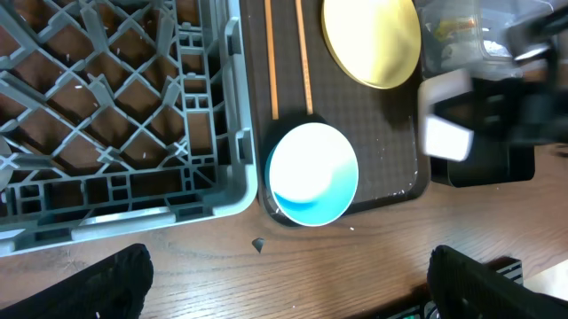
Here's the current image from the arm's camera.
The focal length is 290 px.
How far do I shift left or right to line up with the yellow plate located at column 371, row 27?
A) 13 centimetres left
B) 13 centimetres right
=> B
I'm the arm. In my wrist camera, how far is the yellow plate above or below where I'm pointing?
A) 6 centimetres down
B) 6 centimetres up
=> B
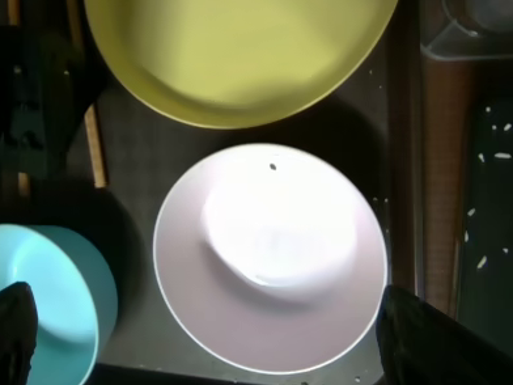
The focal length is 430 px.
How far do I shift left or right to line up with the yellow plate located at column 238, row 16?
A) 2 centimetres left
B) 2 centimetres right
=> B
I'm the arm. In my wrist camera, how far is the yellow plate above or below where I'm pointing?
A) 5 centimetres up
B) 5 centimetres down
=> A
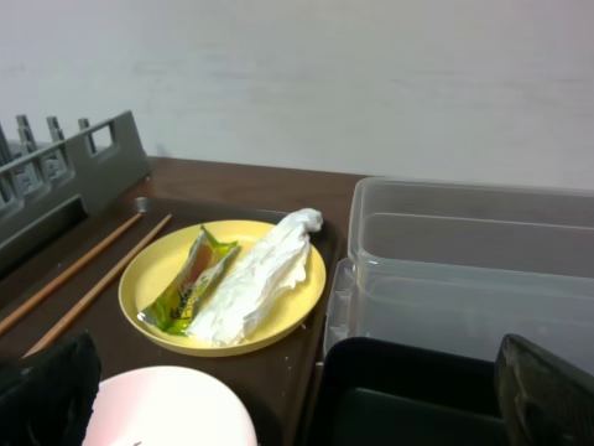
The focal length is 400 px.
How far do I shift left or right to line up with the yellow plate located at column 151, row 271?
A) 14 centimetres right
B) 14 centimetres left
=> B
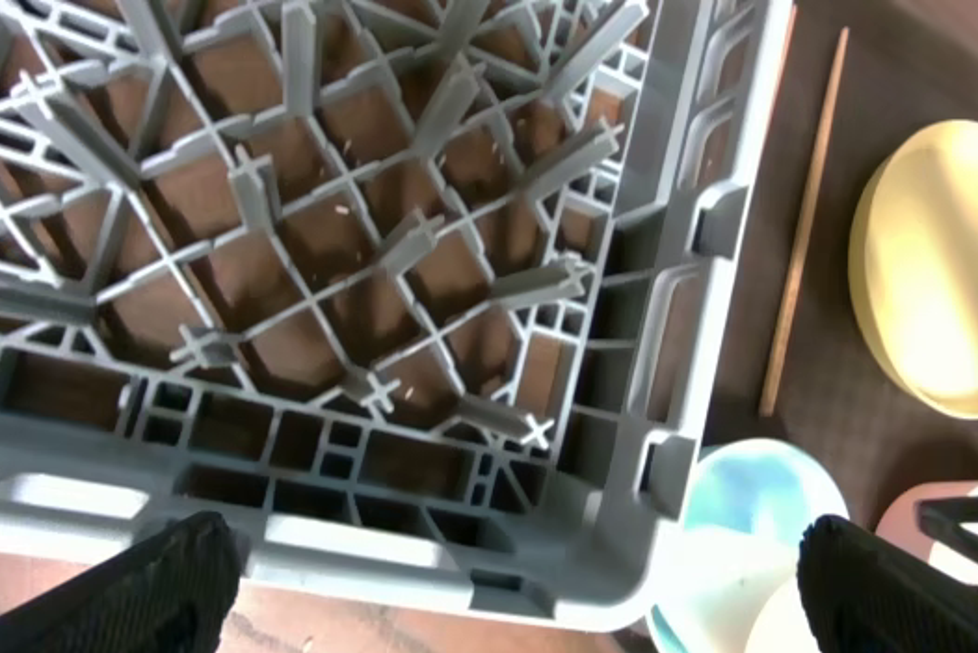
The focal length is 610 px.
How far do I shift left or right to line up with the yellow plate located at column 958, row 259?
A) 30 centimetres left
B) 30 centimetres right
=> B
